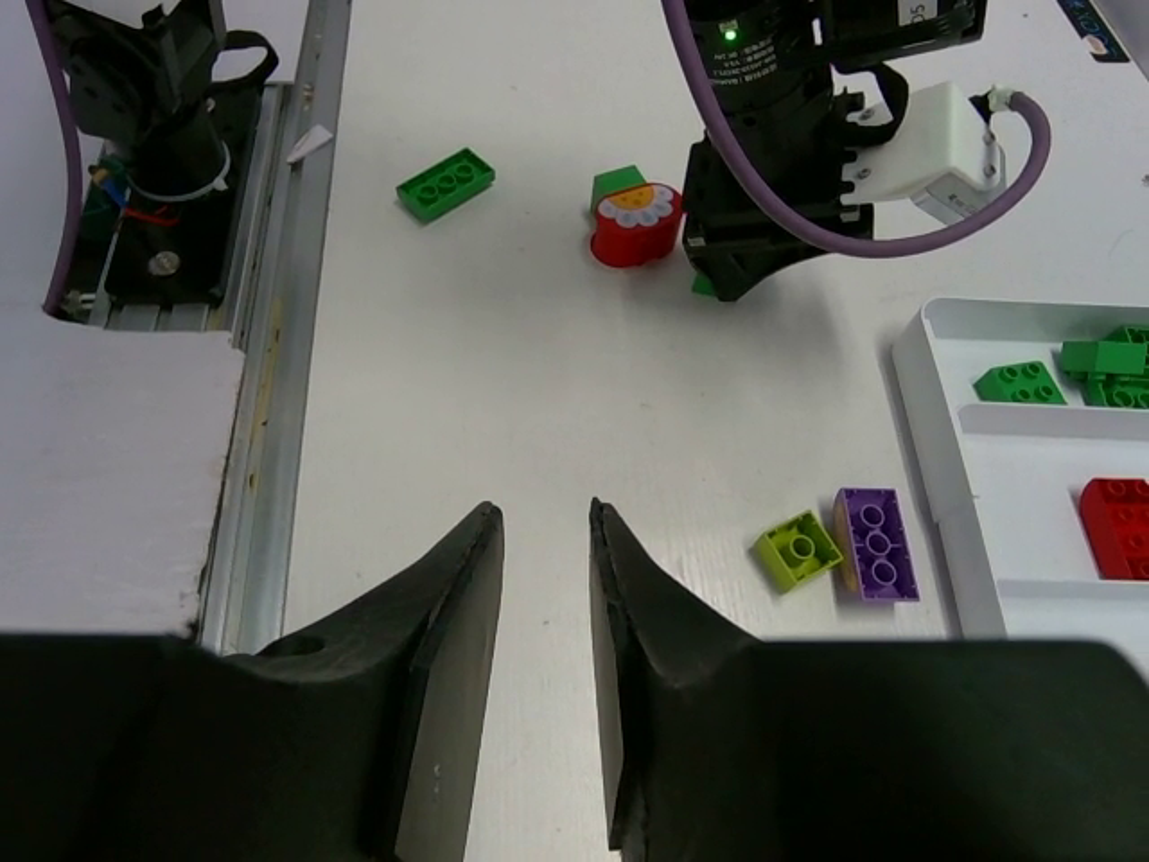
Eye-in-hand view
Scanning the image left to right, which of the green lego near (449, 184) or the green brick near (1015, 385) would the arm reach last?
the green brick
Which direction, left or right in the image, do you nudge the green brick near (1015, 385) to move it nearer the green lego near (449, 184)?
left
